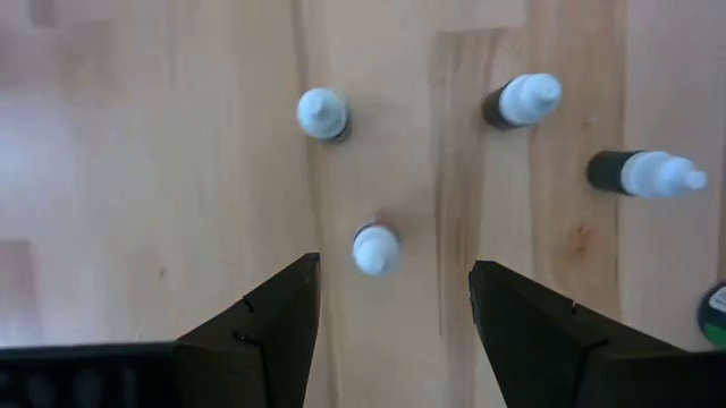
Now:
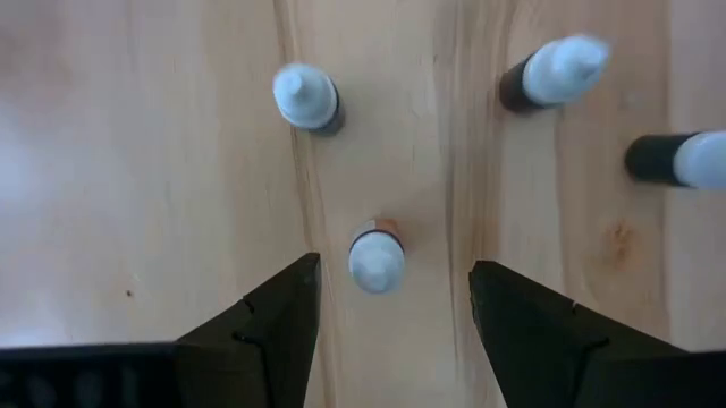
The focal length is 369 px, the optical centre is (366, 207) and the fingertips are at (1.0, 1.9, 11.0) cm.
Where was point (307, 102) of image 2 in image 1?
[325, 120]
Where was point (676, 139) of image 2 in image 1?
[623, 156]
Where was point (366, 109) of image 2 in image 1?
[371, 121]
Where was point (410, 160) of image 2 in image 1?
[405, 166]
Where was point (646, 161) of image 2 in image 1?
[602, 173]
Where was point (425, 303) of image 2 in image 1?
[415, 287]
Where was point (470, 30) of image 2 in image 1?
[459, 56]
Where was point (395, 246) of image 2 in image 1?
[391, 239]
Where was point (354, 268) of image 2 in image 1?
[356, 256]
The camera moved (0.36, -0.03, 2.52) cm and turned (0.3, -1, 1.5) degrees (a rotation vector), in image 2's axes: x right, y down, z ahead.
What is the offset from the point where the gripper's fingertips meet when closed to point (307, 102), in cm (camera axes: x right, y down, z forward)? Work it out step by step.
Same point in image 1: (325, 120)
Lens distortion: small
Corrected for the turn = (325, 120) rotated by (-0.3, 1, -1.5) degrees = (329, 123)
Parallax in x = 329 - 307 = 22 px
Pixels from centre = 329 - 366 = -37 px
Depth = (focal length * move right - pixels from centre * move ahead) / parallax = (369 * 0.36 - (-37) * 2.52) / 22 = (132.84 - (-93.24)) / 22 = 226.08 / 22 = 10.3 cm
Right of the camera = (x - centre x) * depth / focal length = (307 - 366) * 10.3 / 369 = -1.6 cm
Down from the camera = (y - centre y) * depth / focal length = (102 - 207) * 10.3 / 369 = -2.9 cm
Offset = (right, down, depth) - fingertips = (-1.6, -2.9, 10.3) - (1.0, 1.9, 11.0) = (-2.6, -4.8, -0.7) cm
Is that point where the fingertips would close? no
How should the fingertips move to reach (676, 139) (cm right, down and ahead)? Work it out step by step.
Same point in image 1: (623, 156)
Lens distortion: small
Corrected for the turn = (623, 156) rotated by (-0.3, 1, -1.5) degrees = (631, 150)
Parallax in x = 631 - 676 = -45 px
Pixels from centre = 631 - 366 = 265 px
Depth = (focal length * move right - pixels from centre * move ahead) / parallax = (369 * 0.36 - 265 * 2.52) / (-45) = (132.84 - 667.8) / (-45) = -534.96 / (-45) = 11.9 cm
Right of the camera ~ 10.2 cm
Down from the camera ~ -2.2 cm
Offset = (right, down, depth) - fingertips = (10.2, -2.2, 11.9) - (1.0, 1.9, 11.0) = (9.2, -4.1, 0.9) cm
Is that point where the fingertips would close? no
